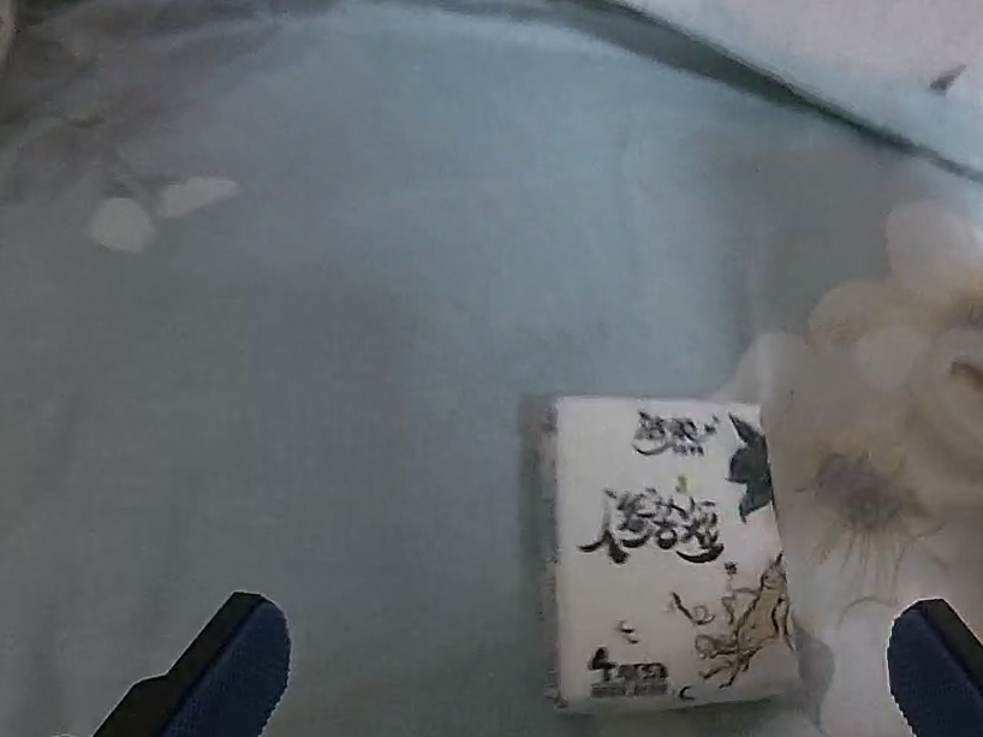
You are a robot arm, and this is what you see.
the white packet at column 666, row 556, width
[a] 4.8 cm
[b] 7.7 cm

a

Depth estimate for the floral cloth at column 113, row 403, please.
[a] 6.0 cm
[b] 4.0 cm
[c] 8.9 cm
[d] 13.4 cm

d

